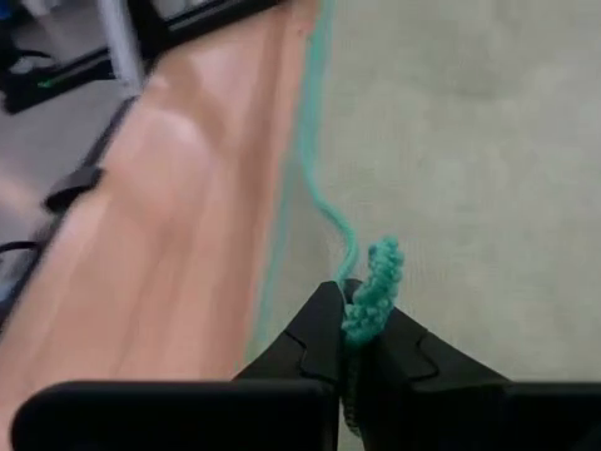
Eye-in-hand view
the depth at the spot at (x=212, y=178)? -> approximately 29.0 cm
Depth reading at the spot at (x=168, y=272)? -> approximately 24.0 cm
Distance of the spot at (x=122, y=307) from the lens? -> approximately 23.4 cm
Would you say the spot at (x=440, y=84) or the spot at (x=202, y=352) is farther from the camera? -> the spot at (x=440, y=84)
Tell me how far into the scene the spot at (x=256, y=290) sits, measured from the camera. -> approximately 20.5 cm
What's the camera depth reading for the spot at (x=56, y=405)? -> approximately 3.5 cm
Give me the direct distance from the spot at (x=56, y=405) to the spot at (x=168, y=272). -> approximately 21.3 cm
